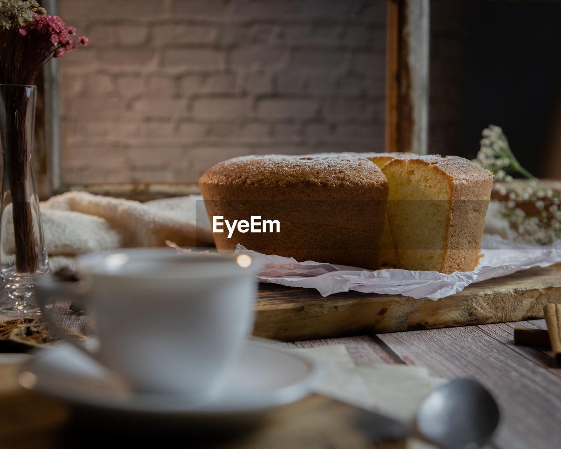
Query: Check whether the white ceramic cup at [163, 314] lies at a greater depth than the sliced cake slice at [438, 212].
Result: No
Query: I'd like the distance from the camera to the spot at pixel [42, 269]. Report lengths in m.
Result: Close to 0.606 m.
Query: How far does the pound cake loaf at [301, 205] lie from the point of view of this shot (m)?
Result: The depth is 0.638 m.
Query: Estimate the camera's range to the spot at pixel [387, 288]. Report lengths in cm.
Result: Estimated at 57.6 cm.
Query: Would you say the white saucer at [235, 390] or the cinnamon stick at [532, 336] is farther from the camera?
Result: My answer is the cinnamon stick.
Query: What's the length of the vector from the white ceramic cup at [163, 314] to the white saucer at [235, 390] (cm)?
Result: Somewhere around 5.1 cm.
